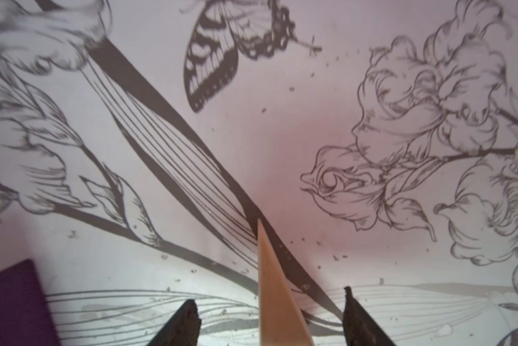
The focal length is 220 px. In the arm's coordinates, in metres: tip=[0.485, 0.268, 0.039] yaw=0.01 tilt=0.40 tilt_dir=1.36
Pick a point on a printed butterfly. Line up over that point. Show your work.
Printed butterfly: pixel (243, 23)
Where the gripper would land: (272, 312)
Error right in the picture ≈ -0.013 m
Error up in the picture ≈ 0.122 m
Picture right, in the arm's axes = (cos(yaw), sin(yaw)) = (cos(0.01), sin(0.01)) = (1.000, 0.010)
Picture up, in the arm's axes = (-sin(yaw), cos(yaw)) = (-0.010, 1.000)
Move = error right · picture right + error up · picture up = -0.013 · (1.000, 0.010) + 0.122 · (-0.010, 1.000) = (-0.014, 0.122) m
New position = tip + move = (0.485, 0.268) + (-0.014, 0.122) = (0.471, 0.390) m
Distance to move = √((-0.014)² + 0.122²) = 0.123 m
Lined up to begin with (within 0.02 m)? 0.123 ≥ 0.02, so no
